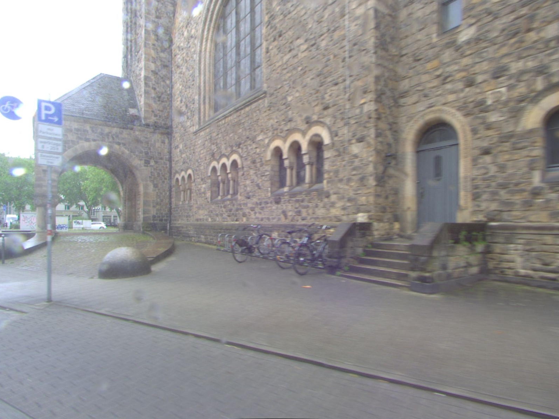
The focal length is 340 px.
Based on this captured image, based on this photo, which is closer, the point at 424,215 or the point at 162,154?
the point at 424,215

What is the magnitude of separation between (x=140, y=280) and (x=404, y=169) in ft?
23.7

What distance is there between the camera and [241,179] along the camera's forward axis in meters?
14.4

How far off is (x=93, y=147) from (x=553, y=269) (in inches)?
817

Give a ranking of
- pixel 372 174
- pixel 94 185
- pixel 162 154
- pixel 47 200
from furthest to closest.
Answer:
pixel 94 185
pixel 162 154
pixel 47 200
pixel 372 174

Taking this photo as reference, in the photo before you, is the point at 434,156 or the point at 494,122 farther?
the point at 434,156

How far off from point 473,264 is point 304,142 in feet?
19.8

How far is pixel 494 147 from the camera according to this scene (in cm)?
742

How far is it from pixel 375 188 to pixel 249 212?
6.21 meters

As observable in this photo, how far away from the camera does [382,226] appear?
8.89 meters

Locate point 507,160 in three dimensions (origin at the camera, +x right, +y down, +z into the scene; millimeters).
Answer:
(4743, -975, 7236)

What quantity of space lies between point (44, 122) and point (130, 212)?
65.6 feet

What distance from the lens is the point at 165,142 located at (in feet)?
71.1

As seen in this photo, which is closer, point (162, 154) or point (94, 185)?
point (162, 154)

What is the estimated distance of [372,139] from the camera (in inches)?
347

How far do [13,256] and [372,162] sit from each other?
42.2 feet

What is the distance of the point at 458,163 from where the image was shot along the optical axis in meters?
8.35

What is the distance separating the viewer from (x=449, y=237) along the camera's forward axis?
255 inches

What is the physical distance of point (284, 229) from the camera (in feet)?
38.3

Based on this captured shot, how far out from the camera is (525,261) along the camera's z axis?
6.82 meters

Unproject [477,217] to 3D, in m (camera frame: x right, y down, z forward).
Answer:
(4.40, 0.17, 7.69)

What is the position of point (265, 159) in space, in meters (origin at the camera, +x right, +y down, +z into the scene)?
(-0.52, -1.81, 12.82)

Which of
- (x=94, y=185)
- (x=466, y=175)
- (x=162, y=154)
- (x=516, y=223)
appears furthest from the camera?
(x=94, y=185)
